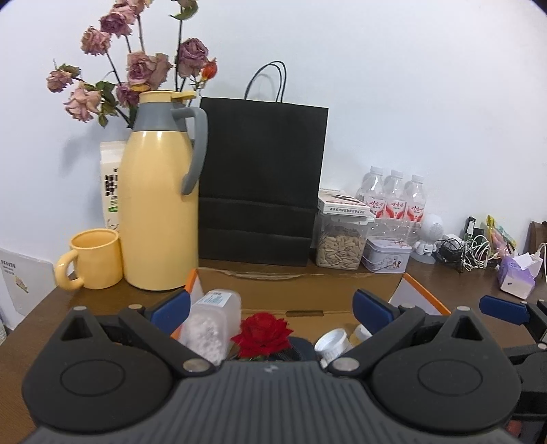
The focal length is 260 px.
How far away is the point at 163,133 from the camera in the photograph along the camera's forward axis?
332 mm

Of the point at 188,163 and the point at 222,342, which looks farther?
the point at 188,163

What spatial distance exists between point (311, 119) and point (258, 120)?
10.2 centimetres

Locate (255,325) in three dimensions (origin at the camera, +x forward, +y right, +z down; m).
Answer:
(0.236, -0.017, 0.095)

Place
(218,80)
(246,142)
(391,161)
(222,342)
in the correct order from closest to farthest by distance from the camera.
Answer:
(222,342)
(246,142)
(218,80)
(391,161)

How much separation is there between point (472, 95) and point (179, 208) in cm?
88.3

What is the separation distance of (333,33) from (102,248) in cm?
68.2

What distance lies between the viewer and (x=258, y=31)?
47.9 centimetres

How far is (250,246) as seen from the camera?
0.521 metres

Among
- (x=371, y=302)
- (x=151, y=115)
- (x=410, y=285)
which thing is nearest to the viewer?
(x=371, y=302)

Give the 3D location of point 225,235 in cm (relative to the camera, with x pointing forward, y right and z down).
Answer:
(51.4, -9.5, 1.5)

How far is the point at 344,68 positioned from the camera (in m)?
0.520

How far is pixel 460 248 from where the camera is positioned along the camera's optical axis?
598 mm

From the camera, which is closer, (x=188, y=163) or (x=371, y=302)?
(x=371, y=302)

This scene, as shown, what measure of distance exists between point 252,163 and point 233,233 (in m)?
0.143

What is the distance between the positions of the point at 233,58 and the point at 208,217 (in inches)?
14.93

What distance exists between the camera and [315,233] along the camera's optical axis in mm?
552

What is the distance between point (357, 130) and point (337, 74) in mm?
149

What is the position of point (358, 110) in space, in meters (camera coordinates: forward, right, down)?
(0.556, 0.212, -0.291)

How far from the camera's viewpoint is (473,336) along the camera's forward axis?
0.211ft

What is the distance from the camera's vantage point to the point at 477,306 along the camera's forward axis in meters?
0.401

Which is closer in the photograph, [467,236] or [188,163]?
[188,163]

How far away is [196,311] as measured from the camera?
23.0 cm
